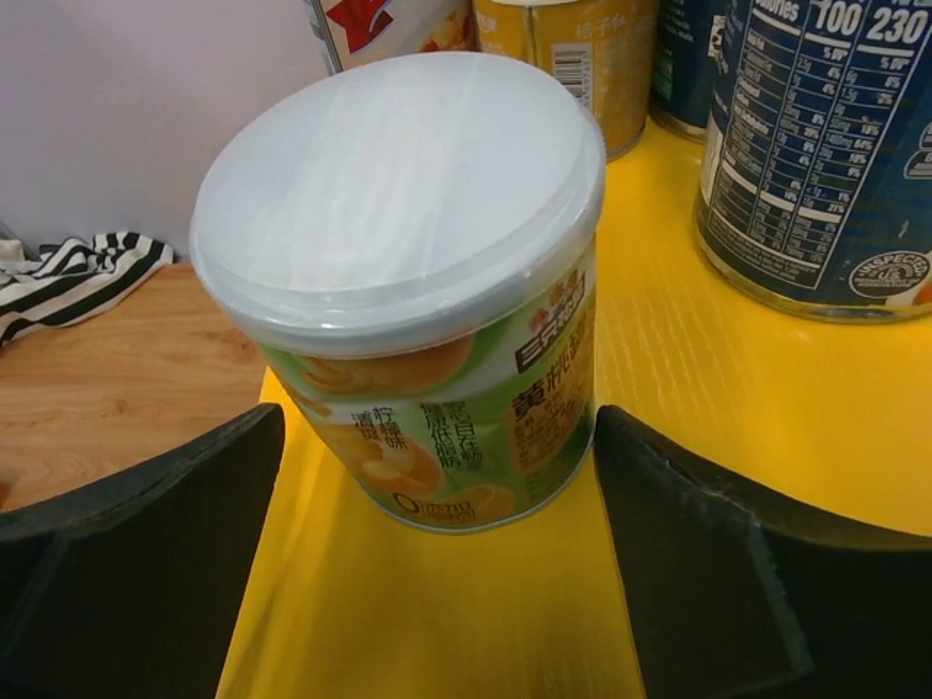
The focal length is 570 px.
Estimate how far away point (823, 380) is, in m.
0.153
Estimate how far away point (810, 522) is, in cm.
7.6
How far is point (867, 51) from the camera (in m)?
0.110
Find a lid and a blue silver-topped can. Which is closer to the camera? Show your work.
Lid: at (415, 192), depth ~ 9.0 cm
Blue silver-topped can: at (813, 203), depth ~ 13.8 cm
Compare the depths: 9.0 < 13.8
Answer: lid
